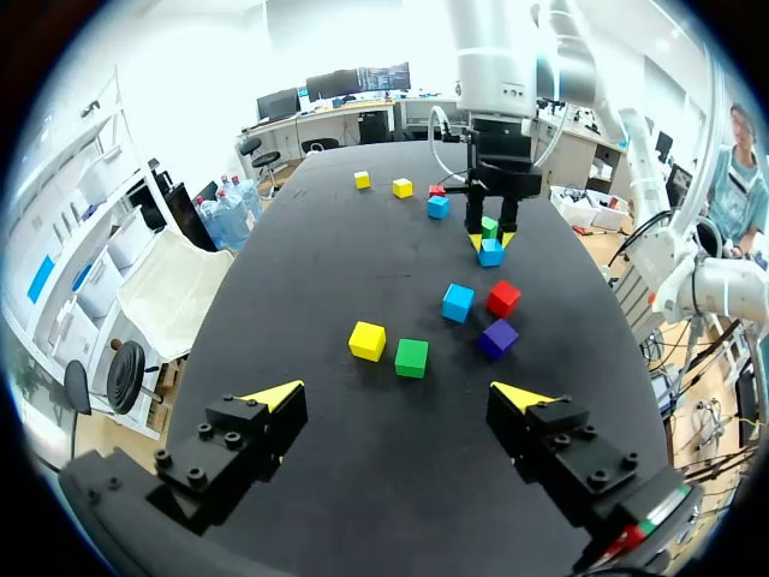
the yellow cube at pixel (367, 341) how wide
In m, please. approximately 0.036 m
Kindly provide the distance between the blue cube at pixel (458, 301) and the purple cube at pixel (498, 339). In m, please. approximately 0.065 m
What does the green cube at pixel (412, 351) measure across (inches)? approximately 1.2 in
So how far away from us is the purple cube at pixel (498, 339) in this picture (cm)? approximately 25.0 cm
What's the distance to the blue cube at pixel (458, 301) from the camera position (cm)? approximately 28.7 cm
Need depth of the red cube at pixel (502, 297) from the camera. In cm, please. approximately 28.6 cm
